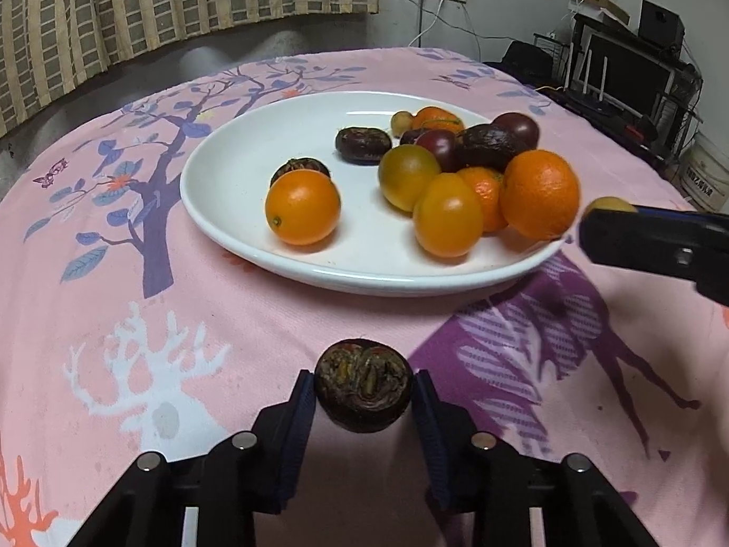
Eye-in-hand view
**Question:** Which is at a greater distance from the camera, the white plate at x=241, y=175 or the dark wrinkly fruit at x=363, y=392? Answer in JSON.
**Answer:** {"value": "white plate"}

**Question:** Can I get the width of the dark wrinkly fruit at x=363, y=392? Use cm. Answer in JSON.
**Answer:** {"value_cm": 4}

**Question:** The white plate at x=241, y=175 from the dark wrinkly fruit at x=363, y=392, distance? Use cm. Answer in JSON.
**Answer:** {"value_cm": 18}

